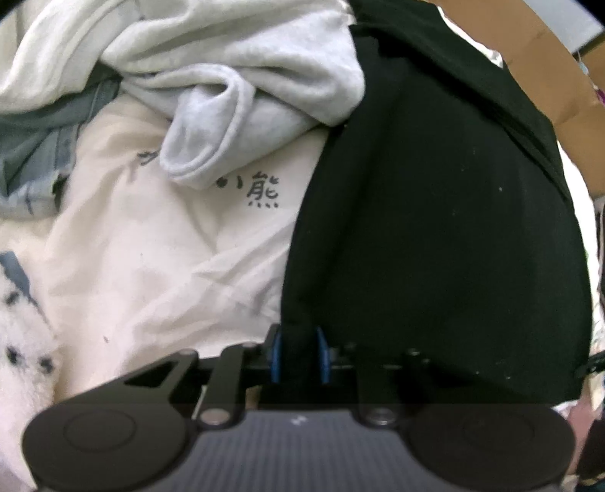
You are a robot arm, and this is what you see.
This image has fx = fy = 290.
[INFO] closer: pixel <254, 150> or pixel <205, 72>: pixel <205, 72>
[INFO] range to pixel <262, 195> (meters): 0.16
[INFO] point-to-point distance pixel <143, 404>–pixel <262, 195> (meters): 0.13
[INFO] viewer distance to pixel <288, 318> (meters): 0.14
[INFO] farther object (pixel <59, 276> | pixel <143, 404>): pixel <59, 276>
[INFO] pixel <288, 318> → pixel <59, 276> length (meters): 0.12
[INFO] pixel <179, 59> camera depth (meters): 0.11
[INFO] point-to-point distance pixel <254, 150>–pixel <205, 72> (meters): 0.05
